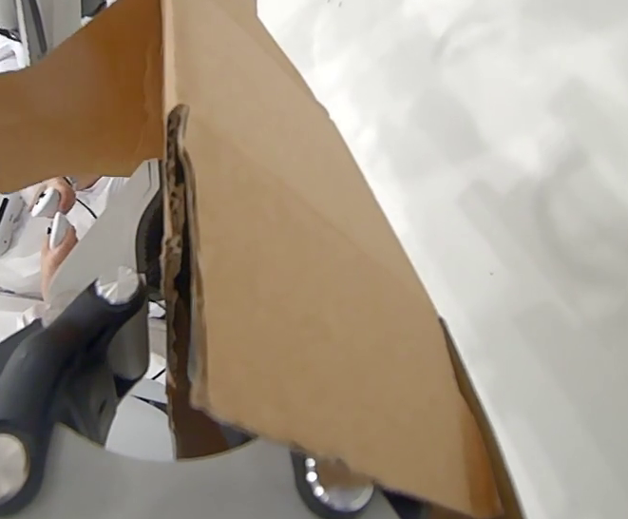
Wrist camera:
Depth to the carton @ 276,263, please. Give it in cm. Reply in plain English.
8.1 cm, roughly.
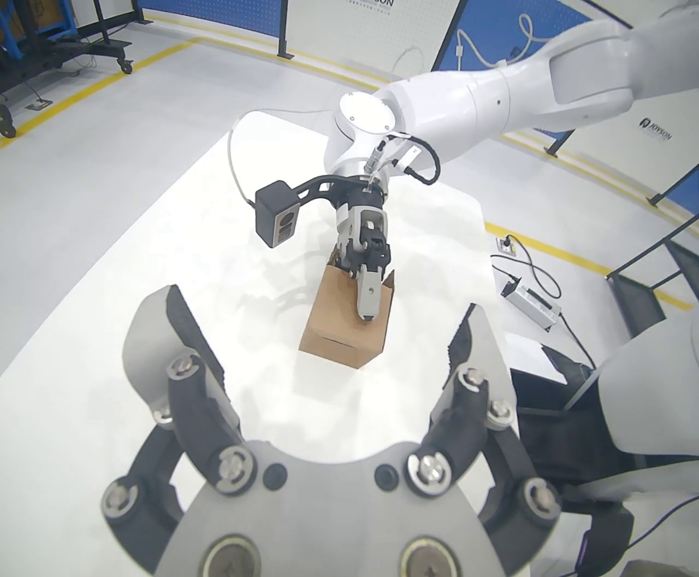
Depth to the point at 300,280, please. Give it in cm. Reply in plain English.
38.3 cm, roughly.
